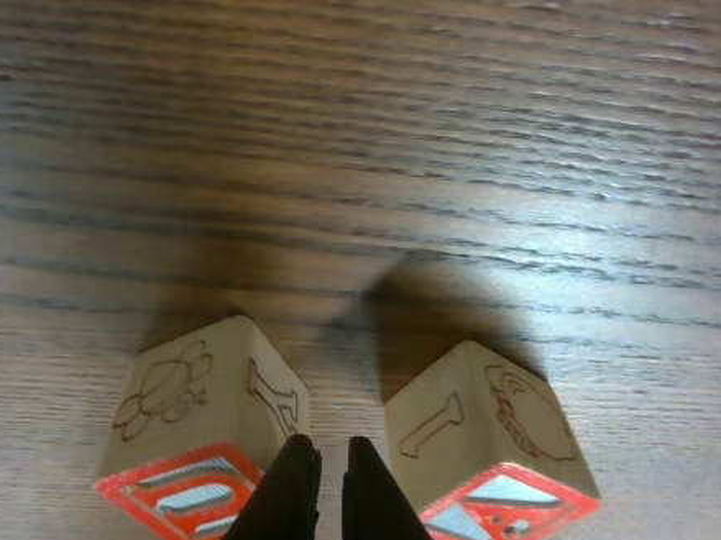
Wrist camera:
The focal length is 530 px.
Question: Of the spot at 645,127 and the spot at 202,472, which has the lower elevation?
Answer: It's the spot at 645,127.

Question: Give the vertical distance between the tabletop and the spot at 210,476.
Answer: It's 0.030 m up.

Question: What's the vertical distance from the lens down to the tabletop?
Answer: The camera is at 0.083 m.

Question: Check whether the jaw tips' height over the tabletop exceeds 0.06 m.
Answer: no

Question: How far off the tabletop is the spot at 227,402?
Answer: It's 0.021 m up.

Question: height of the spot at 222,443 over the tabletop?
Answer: Its height is 0.030 m.

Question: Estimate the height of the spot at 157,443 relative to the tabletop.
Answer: Its height is 0.026 m.

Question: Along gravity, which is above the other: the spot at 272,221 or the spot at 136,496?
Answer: The spot at 136,496 is higher.

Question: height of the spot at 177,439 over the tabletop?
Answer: It's 0.026 m up.

